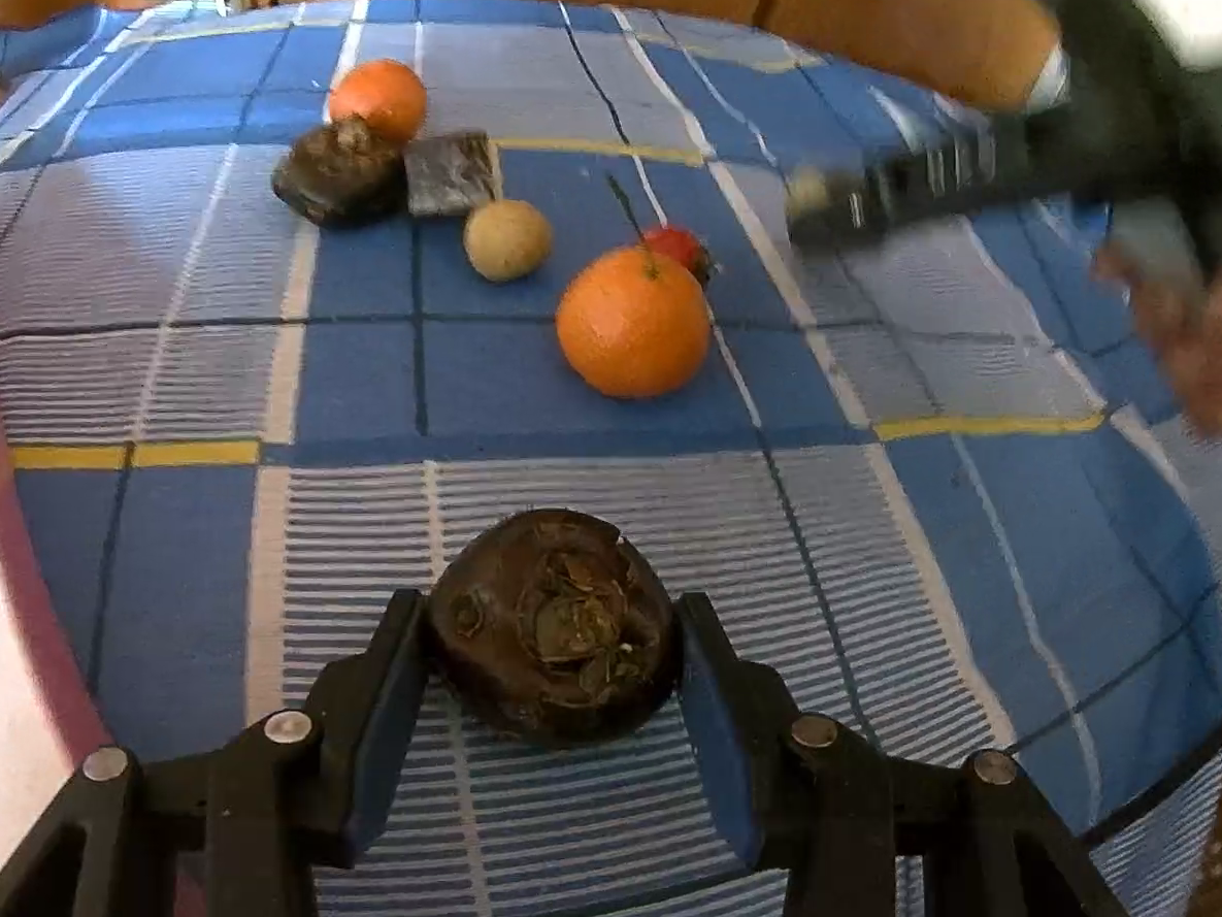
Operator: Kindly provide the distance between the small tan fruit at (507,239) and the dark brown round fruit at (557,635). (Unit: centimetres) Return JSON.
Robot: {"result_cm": 12.7}
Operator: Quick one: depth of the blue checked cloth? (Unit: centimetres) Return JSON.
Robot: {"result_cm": 16.4}
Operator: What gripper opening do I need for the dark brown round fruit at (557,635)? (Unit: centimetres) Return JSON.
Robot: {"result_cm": 4.0}
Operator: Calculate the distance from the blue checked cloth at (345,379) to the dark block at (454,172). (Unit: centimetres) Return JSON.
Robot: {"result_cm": 7.6}
